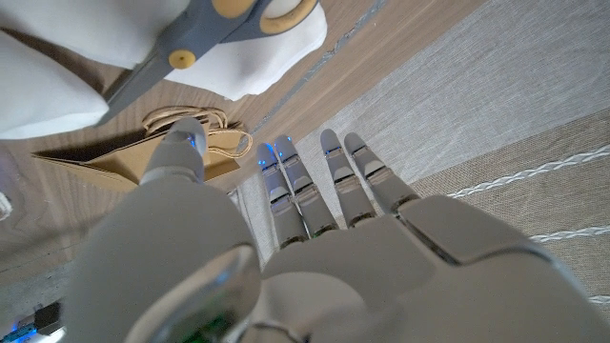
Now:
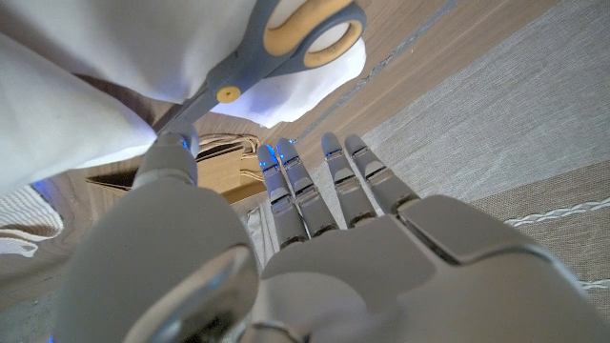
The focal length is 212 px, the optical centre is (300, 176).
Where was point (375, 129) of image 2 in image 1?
[347, 107]
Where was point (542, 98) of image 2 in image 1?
[494, 76]
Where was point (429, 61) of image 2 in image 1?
[393, 36]
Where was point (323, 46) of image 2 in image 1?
[280, 11]
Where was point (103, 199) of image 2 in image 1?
[56, 178]
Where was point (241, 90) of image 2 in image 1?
[196, 56]
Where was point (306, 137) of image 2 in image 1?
[277, 113]
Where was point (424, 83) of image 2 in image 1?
[391, 59]
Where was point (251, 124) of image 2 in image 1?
[214, 96]
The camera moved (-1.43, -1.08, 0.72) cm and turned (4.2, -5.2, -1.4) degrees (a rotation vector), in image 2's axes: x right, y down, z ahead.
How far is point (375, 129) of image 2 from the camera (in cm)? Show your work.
Match in image 1: (347, 107)
Lens distortion: small
Corrected for the turn = (347, 107) rotated by (-4.2, 5.2, 1.4) degrees = (368, 124)
Parallax in x = 368 - 375 = -7 px, too small to triangulate
Depth by eye ≈ 53.2 cm
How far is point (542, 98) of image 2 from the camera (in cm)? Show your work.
Match in image 1: (494, 76)
Lens distortion: small, but non-square pixels can throw off triangulation
Depth by eye ≈ 33.4 cm
